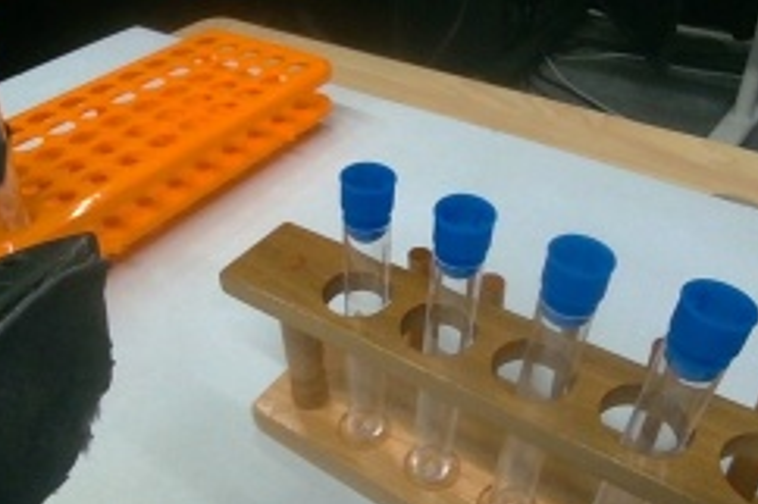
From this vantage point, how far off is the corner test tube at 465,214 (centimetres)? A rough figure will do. I'd say 18 centimetres.
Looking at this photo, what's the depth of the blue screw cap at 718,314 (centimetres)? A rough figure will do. Maybe 14 centimetres.
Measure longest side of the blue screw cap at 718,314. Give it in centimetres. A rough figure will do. Around 2 centimetres, longest side.
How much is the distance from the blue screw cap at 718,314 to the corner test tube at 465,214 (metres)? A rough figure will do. Estimated: 0.07 metres.
